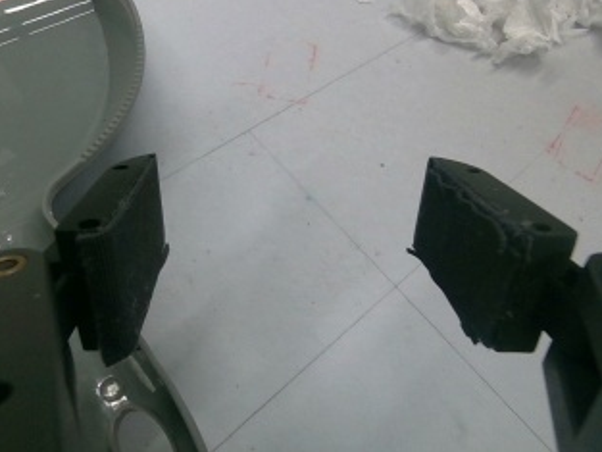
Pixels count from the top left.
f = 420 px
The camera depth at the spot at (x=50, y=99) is 176 mm.
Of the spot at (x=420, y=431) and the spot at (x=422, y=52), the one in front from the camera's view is the spot at (x=420, y=431).
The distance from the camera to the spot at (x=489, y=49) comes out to 240 mm.
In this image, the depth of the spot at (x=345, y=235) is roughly 174 mm.
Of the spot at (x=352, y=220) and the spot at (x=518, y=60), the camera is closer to the spot at (x=352, y=220).
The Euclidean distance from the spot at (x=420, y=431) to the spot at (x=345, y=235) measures 75 mm.
